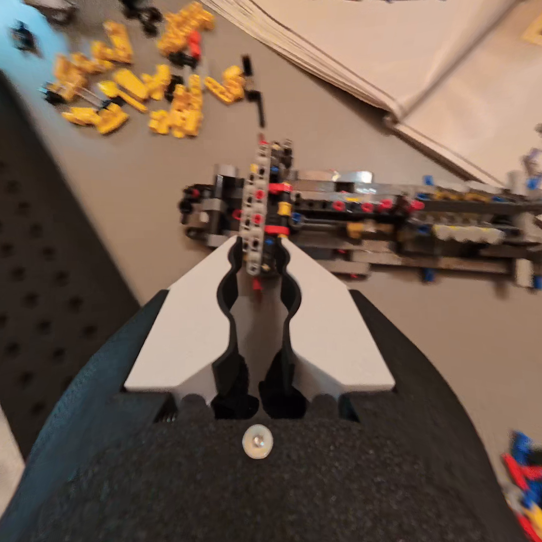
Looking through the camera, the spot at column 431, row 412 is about 6.0 centimeters away.
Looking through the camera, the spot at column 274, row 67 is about 21.2 centimeters away.
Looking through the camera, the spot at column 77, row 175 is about 20.2 centimeters away.
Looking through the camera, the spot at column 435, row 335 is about 16.6 centimeters away.
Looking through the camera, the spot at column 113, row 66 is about 22.1 centimeters away.
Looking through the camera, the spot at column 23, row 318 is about 16.0 centimeters away.
